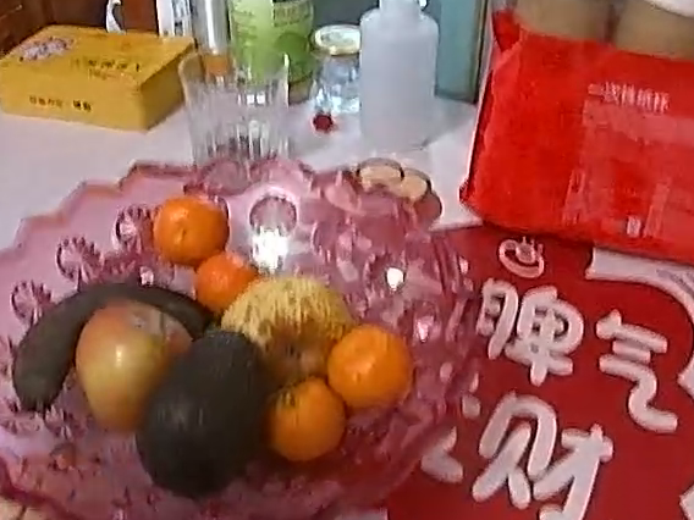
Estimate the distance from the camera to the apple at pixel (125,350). 14.2 inches.
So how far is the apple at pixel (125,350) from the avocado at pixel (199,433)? 2.4 inches.
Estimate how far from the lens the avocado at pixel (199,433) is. 13.0 inches.
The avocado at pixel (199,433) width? 2.9 inches.
